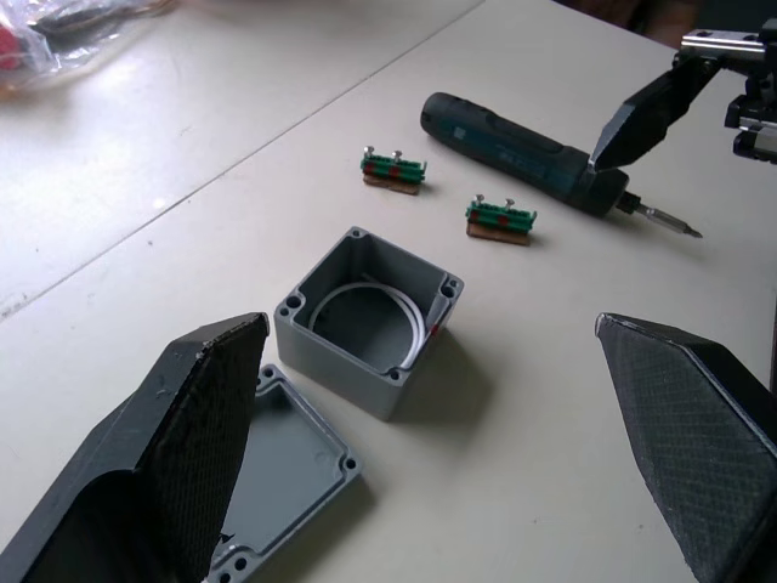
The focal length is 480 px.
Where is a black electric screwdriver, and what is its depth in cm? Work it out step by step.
Pixel: (512, 140)
Opposite edges: (424, 106), (698, 236)
Span in pixels = √((698 - 424)² + (236 - 106)²) = 303 px
Physical span ≈ 24.2 cm
Distance = focal length × physical span / span in pixels = 480 × 24.2 / 303 = 38.3 cm
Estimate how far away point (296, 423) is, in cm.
24.0
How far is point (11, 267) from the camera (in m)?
0.278
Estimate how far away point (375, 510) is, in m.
0.220
